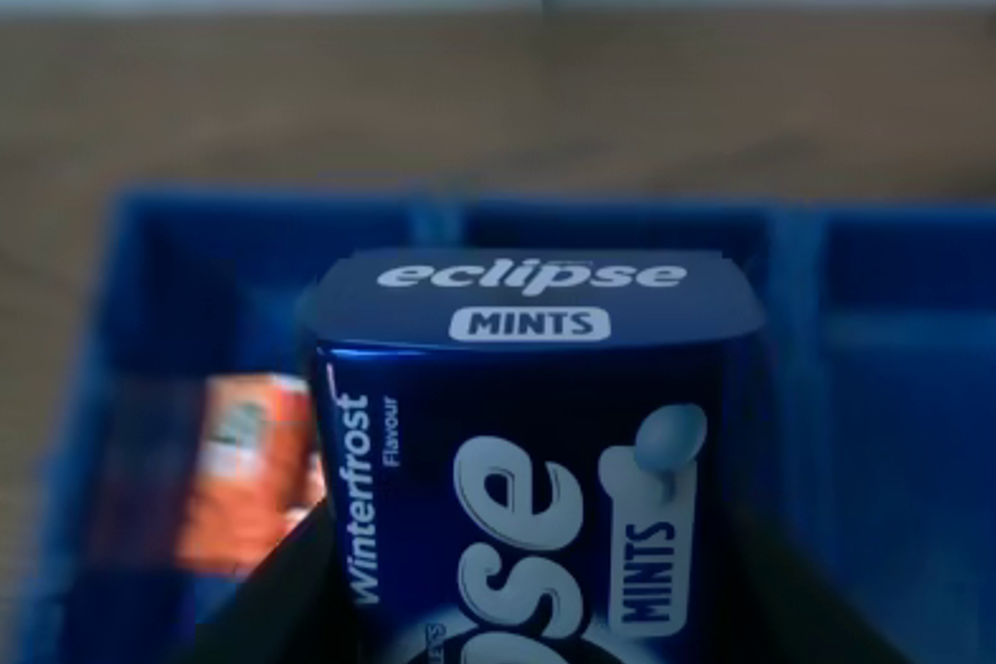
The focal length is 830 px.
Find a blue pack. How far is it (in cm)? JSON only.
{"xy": [523, 366], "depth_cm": 5.7}
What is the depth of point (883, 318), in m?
0.29
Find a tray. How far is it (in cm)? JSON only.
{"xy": [984, 414], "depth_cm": 27.6}
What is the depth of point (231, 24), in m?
0.36
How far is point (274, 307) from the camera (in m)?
0.29
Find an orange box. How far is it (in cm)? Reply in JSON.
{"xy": [259, 480], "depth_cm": 26.3}
